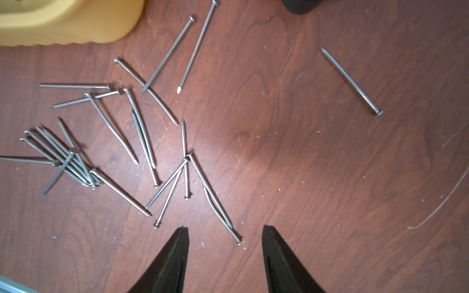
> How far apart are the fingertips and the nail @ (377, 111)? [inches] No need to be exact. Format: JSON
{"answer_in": 6}
